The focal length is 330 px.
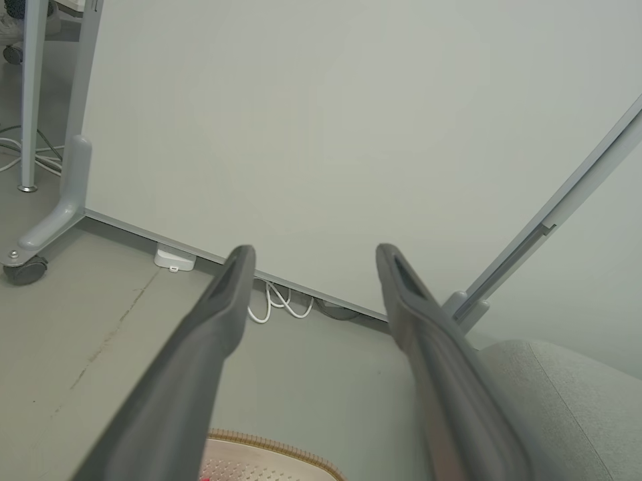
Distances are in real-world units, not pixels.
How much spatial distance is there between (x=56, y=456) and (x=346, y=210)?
634 mm

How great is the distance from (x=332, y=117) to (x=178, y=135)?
1.007ft

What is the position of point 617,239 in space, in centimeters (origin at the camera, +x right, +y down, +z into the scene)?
(73.2, -0.2, 76.7)

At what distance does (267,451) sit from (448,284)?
1.974 feet

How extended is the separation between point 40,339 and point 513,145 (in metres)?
0.958

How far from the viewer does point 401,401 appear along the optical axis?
79.9 centimetres

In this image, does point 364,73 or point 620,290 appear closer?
point 364,73

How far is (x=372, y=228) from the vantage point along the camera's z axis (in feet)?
2.485

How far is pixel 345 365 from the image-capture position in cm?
81.4

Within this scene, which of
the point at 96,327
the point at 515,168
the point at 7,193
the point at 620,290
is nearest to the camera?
the point at 96,327

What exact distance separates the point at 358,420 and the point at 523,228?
0.580 metres

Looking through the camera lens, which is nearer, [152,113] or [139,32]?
[139,32]

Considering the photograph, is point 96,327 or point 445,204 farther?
point 445,204

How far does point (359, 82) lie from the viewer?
58.8 centimetres

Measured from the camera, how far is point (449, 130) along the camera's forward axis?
2.085ft

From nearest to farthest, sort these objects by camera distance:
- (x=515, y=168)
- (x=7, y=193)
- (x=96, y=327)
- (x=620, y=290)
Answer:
(x=96, y=327) < (x=515, y=168) < (x=7, y=193) < (x=620, y=290)

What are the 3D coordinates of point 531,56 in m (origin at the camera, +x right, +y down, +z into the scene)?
(0.384, -0.336, 0.562)

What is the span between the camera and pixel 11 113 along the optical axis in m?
1.038

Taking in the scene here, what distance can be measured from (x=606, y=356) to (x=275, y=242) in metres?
1.108

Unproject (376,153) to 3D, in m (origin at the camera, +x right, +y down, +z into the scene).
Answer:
(0.115, -0.180, 0.661)

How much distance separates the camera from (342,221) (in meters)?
0.747

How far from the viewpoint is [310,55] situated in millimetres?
565

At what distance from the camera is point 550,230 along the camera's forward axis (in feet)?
2.492
